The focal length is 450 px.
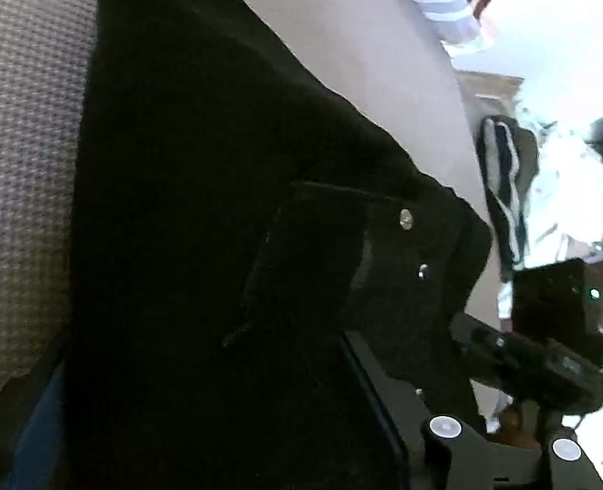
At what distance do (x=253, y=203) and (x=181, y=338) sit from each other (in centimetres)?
4.7

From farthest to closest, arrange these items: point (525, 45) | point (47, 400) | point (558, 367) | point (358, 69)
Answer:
point (525, 45) → point (358, 69) → point (558, 367) → point (47, 400)

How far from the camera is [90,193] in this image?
109mm

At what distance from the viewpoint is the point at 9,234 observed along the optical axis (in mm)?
100

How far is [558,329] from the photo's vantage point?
305 mm

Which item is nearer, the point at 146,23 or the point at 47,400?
the point at 47,400

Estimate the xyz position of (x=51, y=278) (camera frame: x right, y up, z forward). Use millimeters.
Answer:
(-67, -10, 109)

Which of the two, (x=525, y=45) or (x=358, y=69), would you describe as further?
(x=525, y=45)

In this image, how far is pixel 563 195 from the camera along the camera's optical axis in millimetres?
1117

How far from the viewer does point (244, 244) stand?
0.446 ft

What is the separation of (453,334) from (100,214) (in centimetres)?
21.3

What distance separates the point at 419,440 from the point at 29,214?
0.111 metres

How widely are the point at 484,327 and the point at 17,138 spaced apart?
0.267 meters

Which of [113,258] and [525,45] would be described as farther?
[525,45]

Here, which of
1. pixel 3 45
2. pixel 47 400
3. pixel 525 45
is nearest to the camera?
pixel 47 400

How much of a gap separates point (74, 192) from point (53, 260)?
0.066ft

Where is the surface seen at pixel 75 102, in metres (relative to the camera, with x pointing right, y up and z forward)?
(-0.069, 0.045, 0.122)

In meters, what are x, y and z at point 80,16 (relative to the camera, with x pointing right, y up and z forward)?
(-0.073, 0.079, 0.126)

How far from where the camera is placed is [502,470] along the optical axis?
0.076 m

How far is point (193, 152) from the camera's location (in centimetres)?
12.6

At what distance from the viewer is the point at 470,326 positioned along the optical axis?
0.861ft

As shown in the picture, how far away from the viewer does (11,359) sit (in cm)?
9.5

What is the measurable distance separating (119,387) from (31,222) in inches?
2.01
